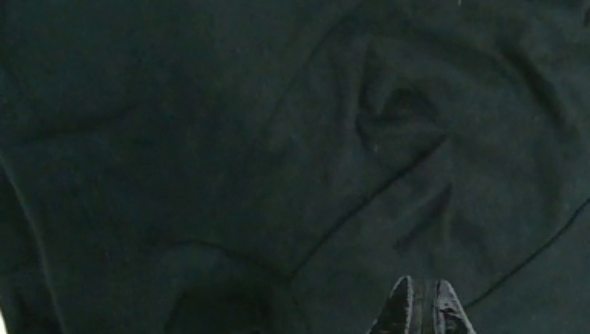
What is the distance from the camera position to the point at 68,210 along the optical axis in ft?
0.56

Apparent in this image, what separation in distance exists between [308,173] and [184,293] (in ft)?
0.15

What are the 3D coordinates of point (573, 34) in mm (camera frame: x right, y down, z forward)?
(92, -44, 208)

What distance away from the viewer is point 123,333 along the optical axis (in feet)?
0.54

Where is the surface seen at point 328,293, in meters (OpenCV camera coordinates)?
(0.010, 0.036, 0.190)

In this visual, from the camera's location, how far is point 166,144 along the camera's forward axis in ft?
0.58

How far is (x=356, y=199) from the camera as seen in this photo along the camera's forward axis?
0.19 m

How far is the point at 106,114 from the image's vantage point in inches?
6.84

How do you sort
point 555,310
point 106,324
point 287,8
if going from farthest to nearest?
1. point 555,310
2. point 287,8
3. point 106,324

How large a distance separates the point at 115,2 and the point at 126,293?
71 mm

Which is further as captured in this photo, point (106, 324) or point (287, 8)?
point (287, 8)

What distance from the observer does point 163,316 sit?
17.2 cm

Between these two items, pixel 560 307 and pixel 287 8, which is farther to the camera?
pixel 560 307

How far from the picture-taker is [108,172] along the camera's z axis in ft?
0.57

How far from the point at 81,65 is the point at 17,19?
16mm

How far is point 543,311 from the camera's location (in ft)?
0.69

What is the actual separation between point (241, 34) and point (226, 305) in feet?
0.23

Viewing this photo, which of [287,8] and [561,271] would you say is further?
[561,271]

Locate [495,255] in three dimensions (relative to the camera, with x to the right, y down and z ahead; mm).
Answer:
(65, 28, 205)

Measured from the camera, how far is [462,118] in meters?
0.20

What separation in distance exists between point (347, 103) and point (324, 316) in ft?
0.20

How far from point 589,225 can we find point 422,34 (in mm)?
90

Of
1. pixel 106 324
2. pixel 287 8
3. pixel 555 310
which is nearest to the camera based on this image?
pixel 106 324
